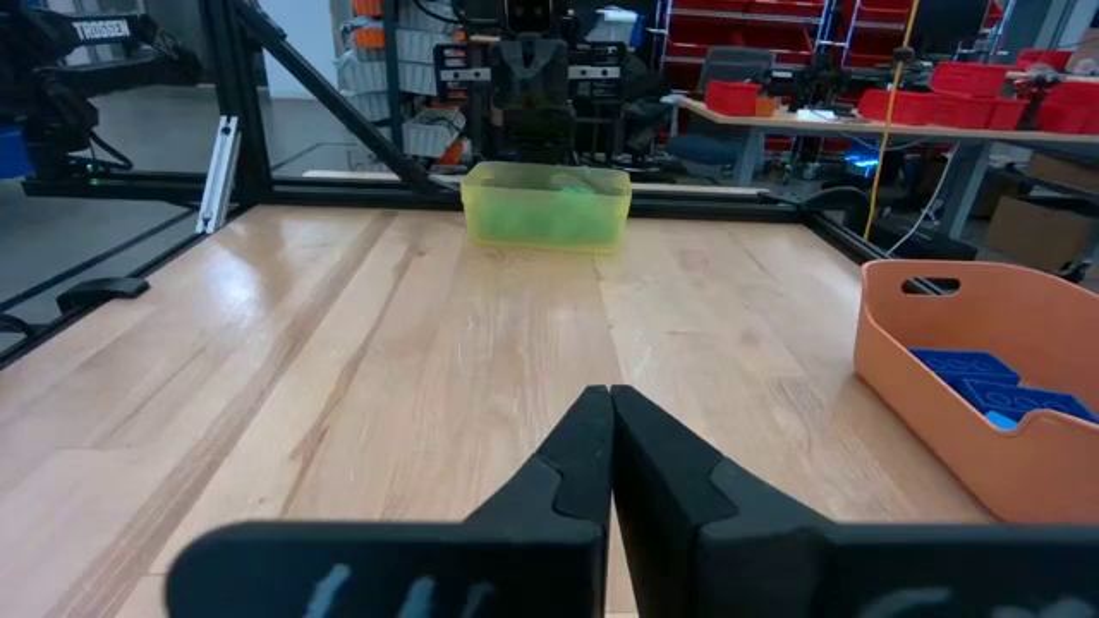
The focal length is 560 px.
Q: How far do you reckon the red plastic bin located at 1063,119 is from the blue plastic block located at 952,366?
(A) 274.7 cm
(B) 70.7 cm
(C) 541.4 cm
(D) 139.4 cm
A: A
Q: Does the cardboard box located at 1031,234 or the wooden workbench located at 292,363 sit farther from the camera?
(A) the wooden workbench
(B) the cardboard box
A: B
